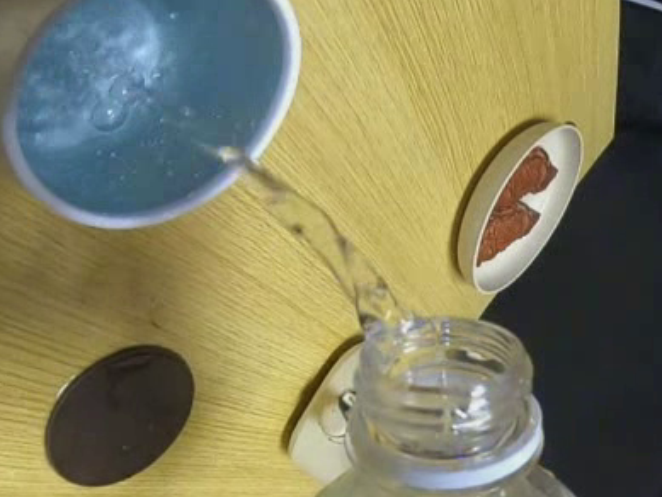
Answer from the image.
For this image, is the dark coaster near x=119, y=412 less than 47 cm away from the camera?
Yep.
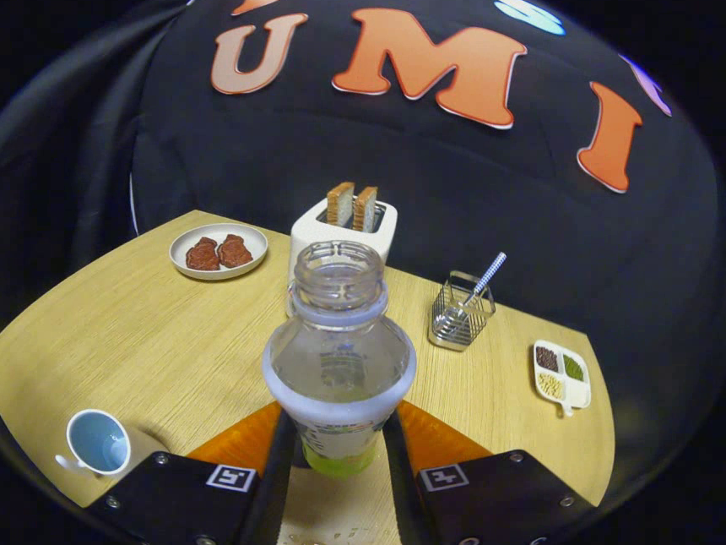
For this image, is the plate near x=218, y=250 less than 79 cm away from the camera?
Yep.
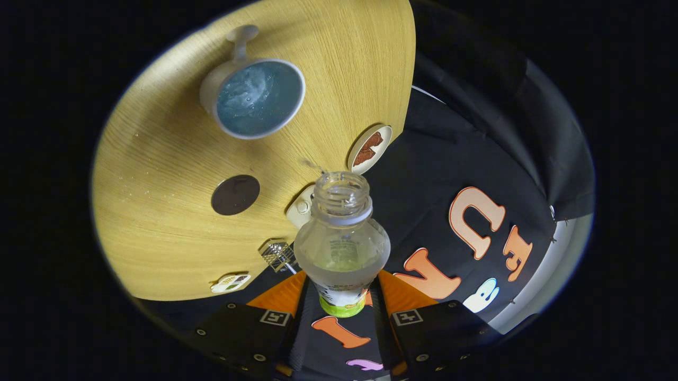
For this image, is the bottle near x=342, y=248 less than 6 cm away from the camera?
Nope.
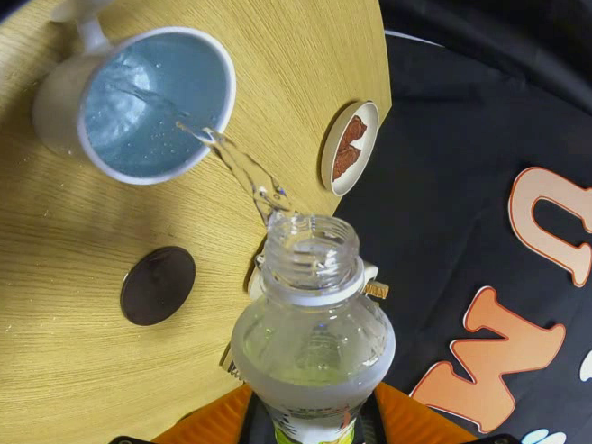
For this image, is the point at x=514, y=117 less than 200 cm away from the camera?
Yep.
